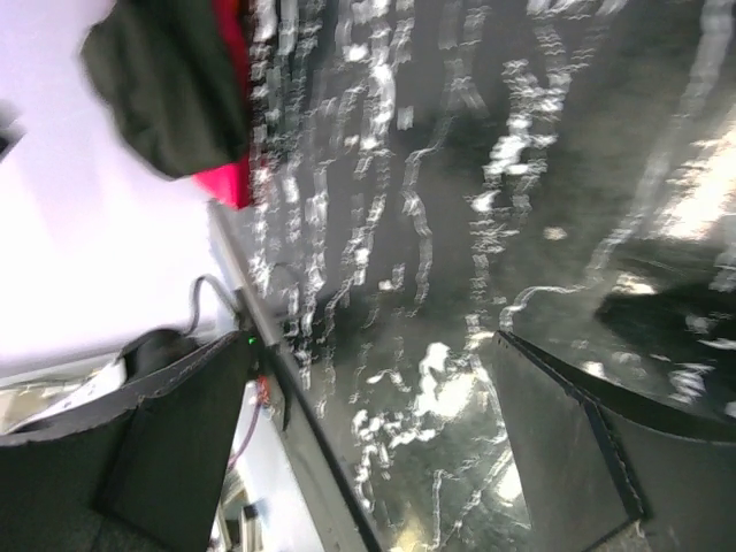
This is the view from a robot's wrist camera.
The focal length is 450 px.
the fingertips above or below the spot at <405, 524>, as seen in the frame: above
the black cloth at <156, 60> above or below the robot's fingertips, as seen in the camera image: above
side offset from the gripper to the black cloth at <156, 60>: left 19.4 centimetres
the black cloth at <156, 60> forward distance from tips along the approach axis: 33.7 centimetres
